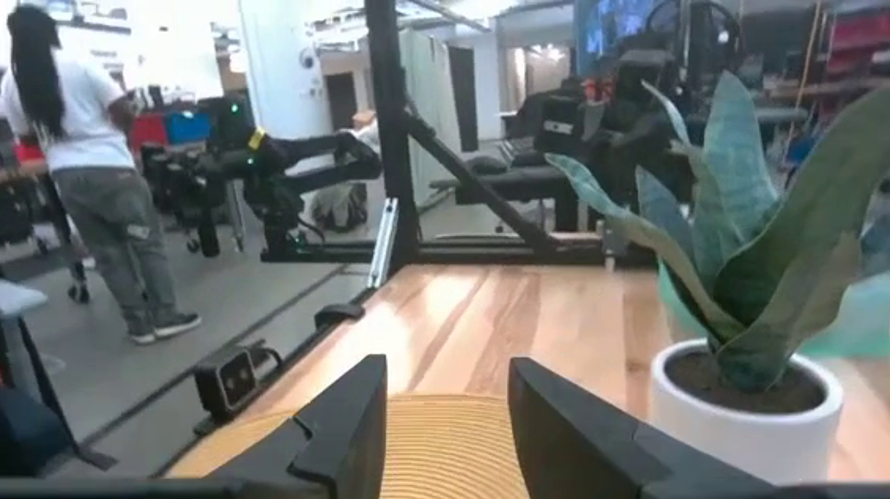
Prompt: Which direction and how far sideways to align the fingertips with the white pot at <778, 446>, in cm? Roughly is fine.
Response: right: 18

Prompt: Report the distance the white pot at <778, 446> lies ahead of the fingertips along the gripper's heading. [cm] Roughly is fine. Number only.
Response: 12

